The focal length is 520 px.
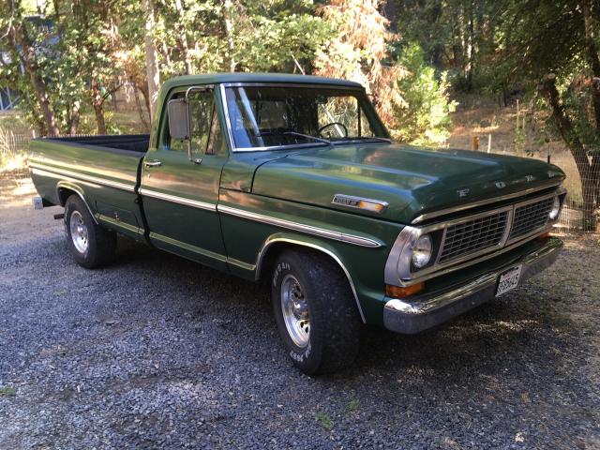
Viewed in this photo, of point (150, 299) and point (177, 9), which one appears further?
point (177, 9)

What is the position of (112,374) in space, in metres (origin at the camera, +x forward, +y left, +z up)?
(3.58, 1.29, -1.03)

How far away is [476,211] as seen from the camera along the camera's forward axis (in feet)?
10.3

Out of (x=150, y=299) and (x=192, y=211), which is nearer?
(x=192, y=211)

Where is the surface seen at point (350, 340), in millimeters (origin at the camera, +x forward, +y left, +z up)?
(3221, -311, -718)

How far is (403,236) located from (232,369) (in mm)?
1610

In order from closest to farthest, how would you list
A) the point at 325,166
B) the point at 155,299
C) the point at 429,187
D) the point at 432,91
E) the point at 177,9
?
the point at 429,187
the point at 325,166
the point at 155,299
the point at 177,9
the point at 432,91

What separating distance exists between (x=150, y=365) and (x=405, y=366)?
1.79 meters

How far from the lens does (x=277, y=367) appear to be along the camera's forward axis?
3.62m

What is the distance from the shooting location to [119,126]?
19.6 meters

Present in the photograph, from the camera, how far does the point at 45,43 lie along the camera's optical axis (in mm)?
13984

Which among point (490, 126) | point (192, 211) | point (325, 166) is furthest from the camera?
point (490, 126)

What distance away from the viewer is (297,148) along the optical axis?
407cm

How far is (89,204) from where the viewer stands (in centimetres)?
563

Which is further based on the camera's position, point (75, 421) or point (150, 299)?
point (150, 299)

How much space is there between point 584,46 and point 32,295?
7.06 m

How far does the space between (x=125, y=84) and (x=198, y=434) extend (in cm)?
1595

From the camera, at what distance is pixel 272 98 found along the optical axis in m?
4.15

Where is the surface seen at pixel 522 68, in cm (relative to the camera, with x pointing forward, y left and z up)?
(723, -310, 217)

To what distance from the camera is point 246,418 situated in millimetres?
3039

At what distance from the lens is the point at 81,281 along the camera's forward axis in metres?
5.54

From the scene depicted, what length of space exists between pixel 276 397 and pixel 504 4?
6358 millimetres

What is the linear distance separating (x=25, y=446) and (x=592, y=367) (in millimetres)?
3518
